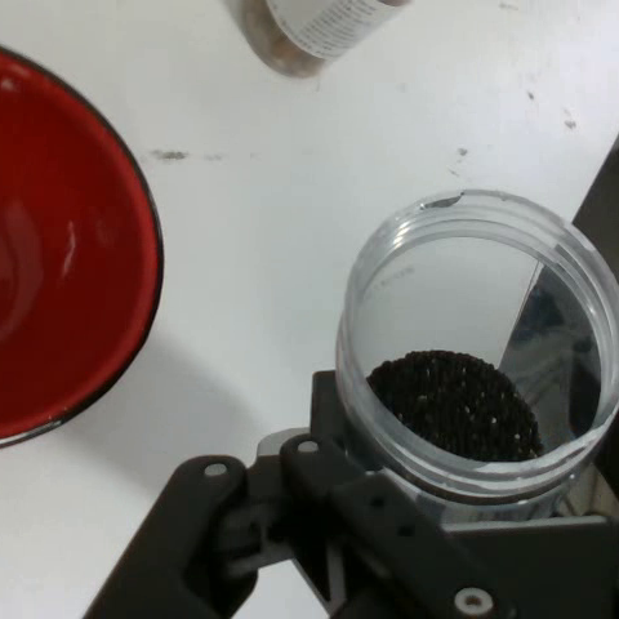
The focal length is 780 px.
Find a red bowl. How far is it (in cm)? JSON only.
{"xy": [9, 245], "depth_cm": 33.3}
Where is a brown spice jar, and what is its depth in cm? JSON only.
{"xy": [307, 32], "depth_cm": 41.4}
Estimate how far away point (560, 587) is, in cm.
10.3
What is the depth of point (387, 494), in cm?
11.6
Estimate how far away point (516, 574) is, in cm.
10.7
